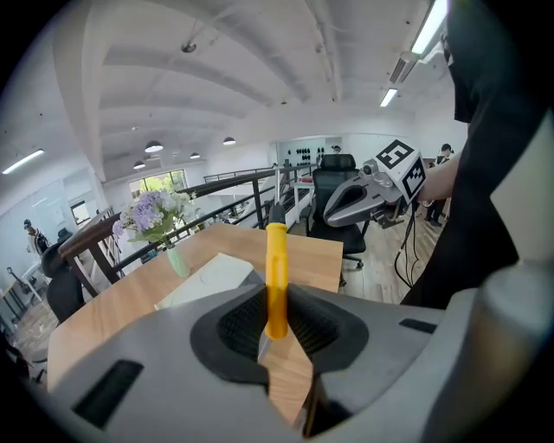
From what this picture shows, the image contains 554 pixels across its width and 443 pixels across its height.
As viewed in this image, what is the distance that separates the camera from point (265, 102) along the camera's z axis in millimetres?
3745

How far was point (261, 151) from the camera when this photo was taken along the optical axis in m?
5.239

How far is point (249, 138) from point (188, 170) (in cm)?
328.3

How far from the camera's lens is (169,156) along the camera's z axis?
4265 mm

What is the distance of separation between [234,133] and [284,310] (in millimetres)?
6779

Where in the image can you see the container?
(207, 275)

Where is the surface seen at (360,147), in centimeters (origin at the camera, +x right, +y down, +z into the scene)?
(290.6, -257.4, 372.8)

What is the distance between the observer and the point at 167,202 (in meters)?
0.318

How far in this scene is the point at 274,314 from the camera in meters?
0.098

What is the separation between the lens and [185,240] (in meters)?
0.681

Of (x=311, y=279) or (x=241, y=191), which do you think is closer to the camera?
(x=311, y=279)

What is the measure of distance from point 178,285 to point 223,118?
6.217 m

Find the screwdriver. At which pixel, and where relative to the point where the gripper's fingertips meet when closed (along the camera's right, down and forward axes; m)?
[275, 268], offset (-0.009, -0.013, -0.001)

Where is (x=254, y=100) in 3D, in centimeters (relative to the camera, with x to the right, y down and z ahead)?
(-73.9, -414.9, 351.2)

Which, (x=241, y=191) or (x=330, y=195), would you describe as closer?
(x=330, y=195)

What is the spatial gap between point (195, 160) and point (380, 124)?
25.960 ft

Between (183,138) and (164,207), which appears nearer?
(164,207)

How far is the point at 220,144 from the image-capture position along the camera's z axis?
5.600 metres

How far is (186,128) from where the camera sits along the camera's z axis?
3.817 meters
